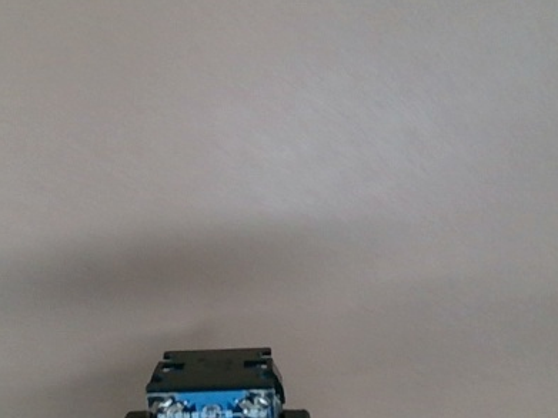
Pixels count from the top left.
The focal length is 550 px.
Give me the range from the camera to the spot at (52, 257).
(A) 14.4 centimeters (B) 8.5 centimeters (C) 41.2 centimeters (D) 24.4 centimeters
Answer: (D)
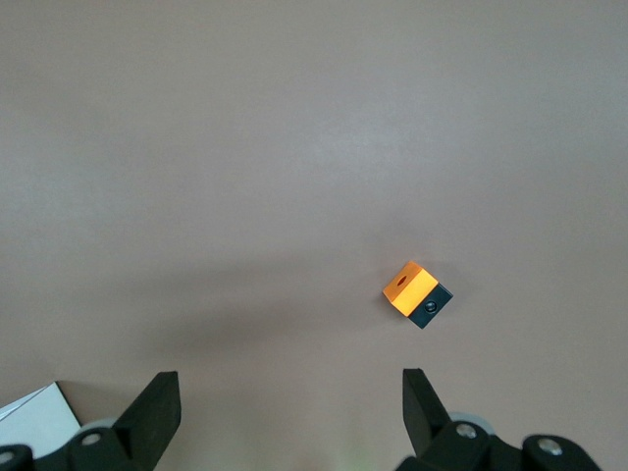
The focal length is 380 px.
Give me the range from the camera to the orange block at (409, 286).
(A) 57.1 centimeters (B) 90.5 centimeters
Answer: (A)
